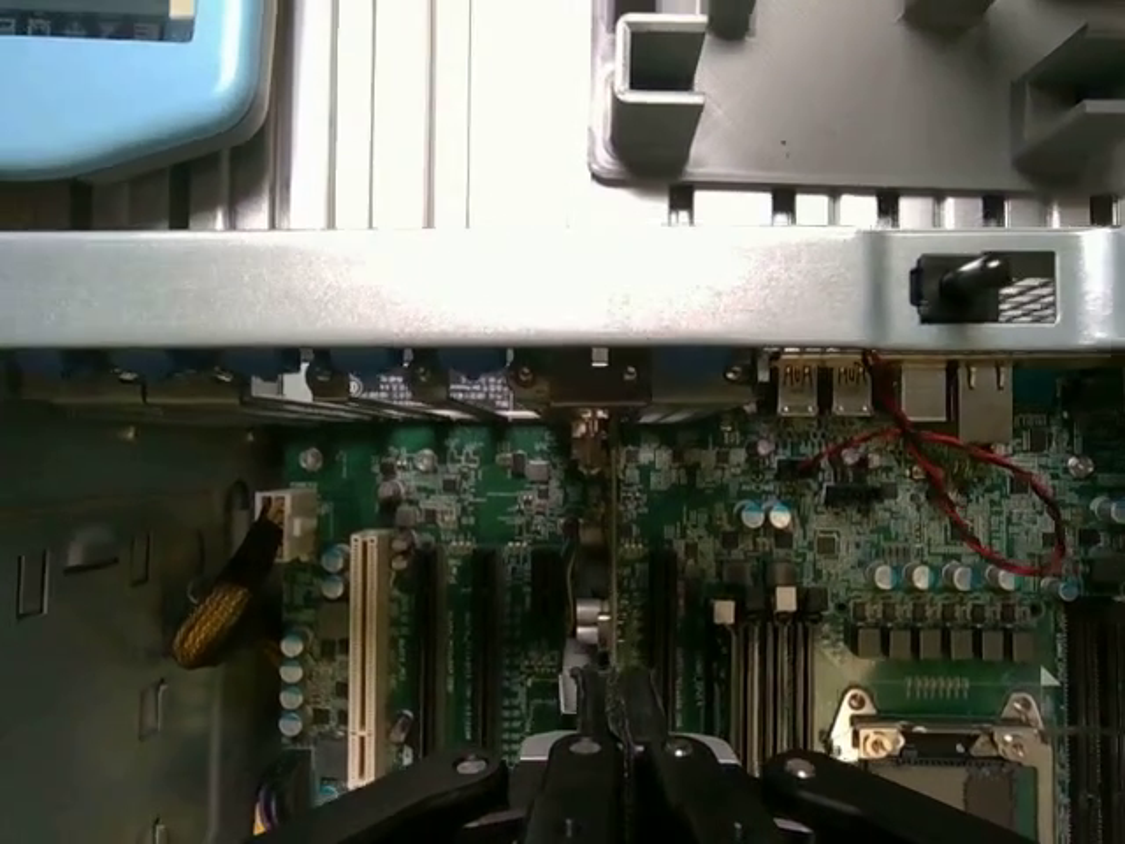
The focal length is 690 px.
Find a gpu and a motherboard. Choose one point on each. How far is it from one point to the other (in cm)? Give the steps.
Gpu: pixel (595, 579), depth ~ 18.7 cm
Motherboard: pixel (828, 526), depth ~ 24.2 cm
Gap in the image plane ~ 8.5 cm
Depth gap = 24.2 - 18.7 = 5.5 cm
Distance = sqrt(gap in the image plane**2 + depth gap**2) = sqrt(8.5**2 + 5.5**2) = 10.1 cm
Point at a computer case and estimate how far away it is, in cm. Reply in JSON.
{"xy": [526, 289], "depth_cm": 9.6}
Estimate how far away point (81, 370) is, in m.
0.135
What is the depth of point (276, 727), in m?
0.251
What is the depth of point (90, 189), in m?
0.267
